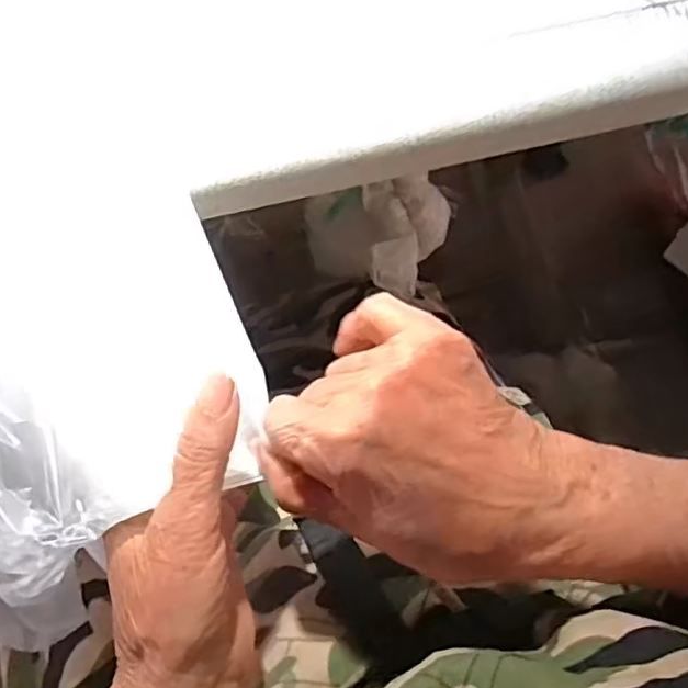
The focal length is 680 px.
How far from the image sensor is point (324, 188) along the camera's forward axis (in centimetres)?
35.7

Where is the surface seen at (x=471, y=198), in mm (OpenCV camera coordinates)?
(170, -193, 991)

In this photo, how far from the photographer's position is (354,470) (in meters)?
0.222

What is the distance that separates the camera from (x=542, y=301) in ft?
3.096

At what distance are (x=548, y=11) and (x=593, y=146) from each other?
2.534ft

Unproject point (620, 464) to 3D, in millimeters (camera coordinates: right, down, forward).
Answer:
(98, 45, 252)

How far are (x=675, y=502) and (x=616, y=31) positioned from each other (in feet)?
0.796

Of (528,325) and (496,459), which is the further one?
(528,325)

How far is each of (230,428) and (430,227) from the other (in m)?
0.331

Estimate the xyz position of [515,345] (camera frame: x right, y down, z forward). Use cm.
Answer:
(22.5, 0.9, 94.4)

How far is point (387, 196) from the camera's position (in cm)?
52.1

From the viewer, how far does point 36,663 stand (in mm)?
383

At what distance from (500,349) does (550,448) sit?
0.715 m

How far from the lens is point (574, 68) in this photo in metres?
0.369

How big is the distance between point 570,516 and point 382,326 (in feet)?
0.314

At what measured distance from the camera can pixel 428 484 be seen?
0.226 m

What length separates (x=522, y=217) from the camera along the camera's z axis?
38.45 inches

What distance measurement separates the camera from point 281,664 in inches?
11.05

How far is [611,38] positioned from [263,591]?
32.5 cm

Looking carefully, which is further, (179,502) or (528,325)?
(528,325)
